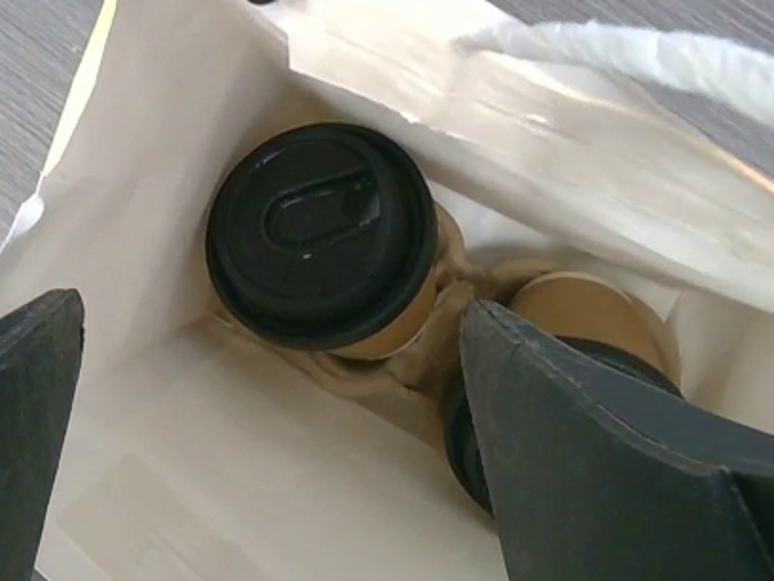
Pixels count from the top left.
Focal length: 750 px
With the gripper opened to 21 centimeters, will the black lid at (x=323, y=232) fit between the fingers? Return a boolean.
True
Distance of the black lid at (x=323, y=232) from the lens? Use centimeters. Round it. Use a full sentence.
In camera coordinates, the black lid at (x=323, y=232) has a depth of 26 centimeters.
